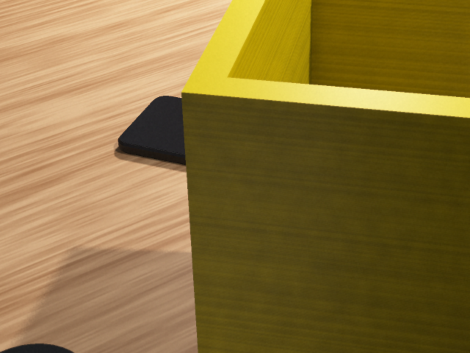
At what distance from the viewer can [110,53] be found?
0.844m

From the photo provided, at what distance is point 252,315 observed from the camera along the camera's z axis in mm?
378

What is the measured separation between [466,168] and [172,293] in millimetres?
296

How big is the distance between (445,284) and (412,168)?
47 mm

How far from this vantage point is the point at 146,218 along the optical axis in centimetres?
65.2

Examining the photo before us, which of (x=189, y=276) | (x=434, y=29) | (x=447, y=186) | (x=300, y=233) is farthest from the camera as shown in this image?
(x=189, y=276)

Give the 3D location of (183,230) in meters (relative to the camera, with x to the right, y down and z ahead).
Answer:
(-0.032, 0.033, 0.640)

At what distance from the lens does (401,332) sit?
0.366m

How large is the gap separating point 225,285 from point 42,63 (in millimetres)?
501

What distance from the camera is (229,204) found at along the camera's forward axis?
13.86 inches

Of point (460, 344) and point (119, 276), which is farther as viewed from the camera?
point (119, 276)

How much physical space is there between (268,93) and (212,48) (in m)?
0.037

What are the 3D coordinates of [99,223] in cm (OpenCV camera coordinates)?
(-8.5, 3.0, 64.8)

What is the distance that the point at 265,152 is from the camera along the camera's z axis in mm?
337

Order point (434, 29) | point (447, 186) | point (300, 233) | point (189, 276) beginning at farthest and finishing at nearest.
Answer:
point (189, 276)
point (434, 29)
point (300, 233)
point (447, 186)

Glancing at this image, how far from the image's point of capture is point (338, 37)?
0.517 m

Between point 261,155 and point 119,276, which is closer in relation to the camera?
point 261,155

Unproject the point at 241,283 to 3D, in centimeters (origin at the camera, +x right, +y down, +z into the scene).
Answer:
(0.2, 3.8, 37.0)

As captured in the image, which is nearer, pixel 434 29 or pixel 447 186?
pixel 447 186

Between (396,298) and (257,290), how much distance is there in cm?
4.9

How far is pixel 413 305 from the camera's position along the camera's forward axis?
0.358m

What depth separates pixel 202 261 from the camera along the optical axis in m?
0.369

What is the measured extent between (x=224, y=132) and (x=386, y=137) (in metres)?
0.052
